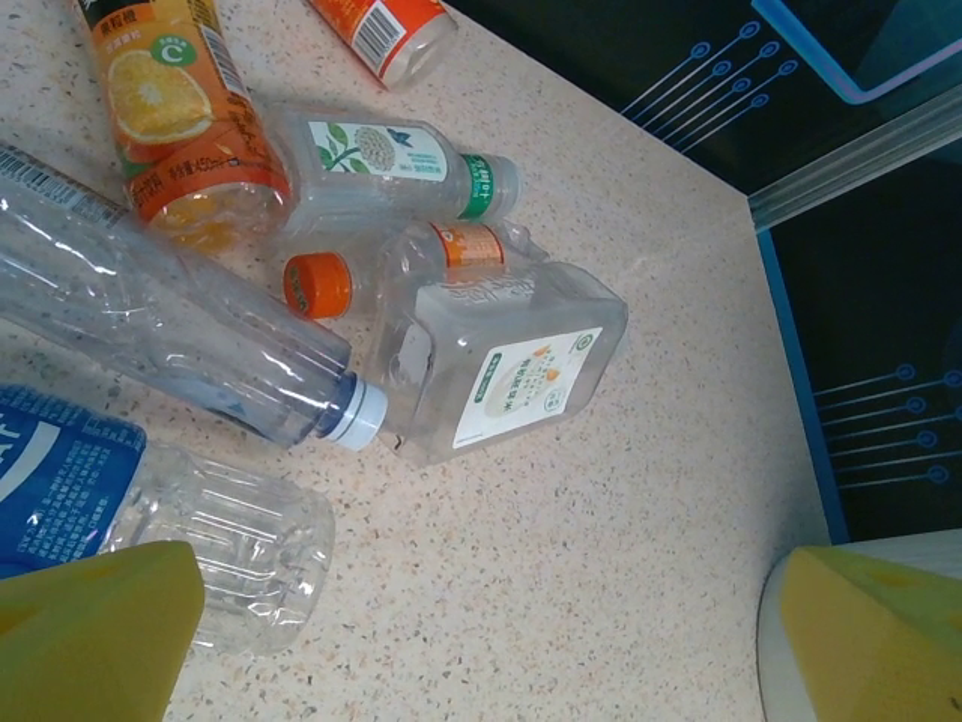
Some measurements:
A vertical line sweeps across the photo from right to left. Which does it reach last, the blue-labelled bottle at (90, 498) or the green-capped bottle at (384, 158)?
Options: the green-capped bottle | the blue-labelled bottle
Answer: the blue-labelled bottle
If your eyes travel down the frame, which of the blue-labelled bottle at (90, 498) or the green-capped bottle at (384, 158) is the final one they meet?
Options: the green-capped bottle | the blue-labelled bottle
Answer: the blue-labelled bottle
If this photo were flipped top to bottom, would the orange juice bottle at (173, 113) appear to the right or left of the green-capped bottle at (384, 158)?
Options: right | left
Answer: left
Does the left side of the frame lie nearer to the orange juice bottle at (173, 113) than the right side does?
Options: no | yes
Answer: yes
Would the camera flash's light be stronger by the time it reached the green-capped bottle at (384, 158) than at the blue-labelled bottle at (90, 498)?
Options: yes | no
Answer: no
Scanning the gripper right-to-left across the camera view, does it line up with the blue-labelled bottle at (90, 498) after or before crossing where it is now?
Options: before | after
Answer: after
